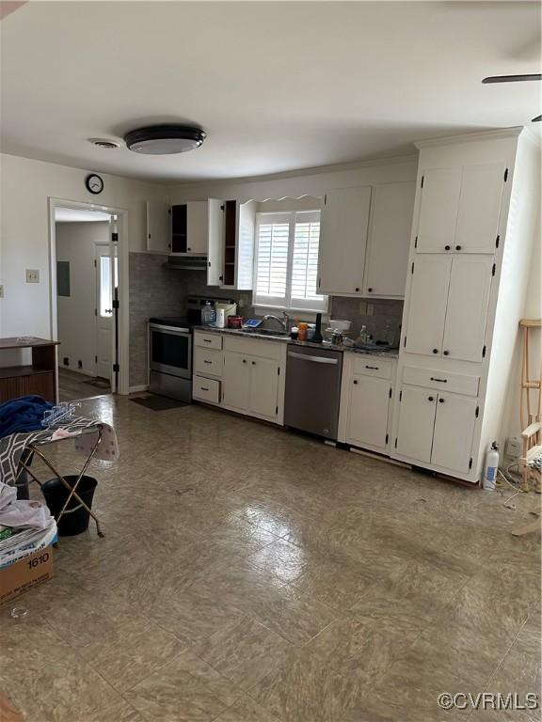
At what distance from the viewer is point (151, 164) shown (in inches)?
186

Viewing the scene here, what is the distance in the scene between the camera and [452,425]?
371 cm

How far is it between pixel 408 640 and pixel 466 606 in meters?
0.42

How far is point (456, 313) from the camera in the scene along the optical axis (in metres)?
3.61

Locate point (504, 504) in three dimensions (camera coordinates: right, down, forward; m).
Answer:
(1.69, 1.03, 3.46)

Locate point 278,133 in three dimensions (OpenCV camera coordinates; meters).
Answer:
(0.05, -1.67, 3.54)

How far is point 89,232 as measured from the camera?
6.92 meters

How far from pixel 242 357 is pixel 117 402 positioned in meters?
1.65

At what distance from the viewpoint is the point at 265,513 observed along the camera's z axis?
3.17 m

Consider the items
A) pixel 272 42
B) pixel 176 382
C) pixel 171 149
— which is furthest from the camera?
pixel 176 382

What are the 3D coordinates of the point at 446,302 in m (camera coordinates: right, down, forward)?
(1.33, -0.45, 3.66)

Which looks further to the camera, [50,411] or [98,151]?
[98,151]

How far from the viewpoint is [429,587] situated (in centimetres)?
248

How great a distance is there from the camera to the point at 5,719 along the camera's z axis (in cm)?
157

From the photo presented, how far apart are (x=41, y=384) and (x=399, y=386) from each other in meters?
3.39

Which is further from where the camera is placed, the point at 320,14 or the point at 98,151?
the point at 98,151

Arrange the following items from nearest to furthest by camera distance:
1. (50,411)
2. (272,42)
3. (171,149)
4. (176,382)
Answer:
(272,42)
(50,411)
(171,149)
(176,382)

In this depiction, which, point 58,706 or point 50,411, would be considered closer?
point 58,706

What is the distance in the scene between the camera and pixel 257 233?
556 centimetres

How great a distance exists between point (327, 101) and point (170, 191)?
12.1ft

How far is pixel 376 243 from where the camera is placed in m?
4.25

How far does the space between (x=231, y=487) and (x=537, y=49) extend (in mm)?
3075

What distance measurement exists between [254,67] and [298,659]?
274cm
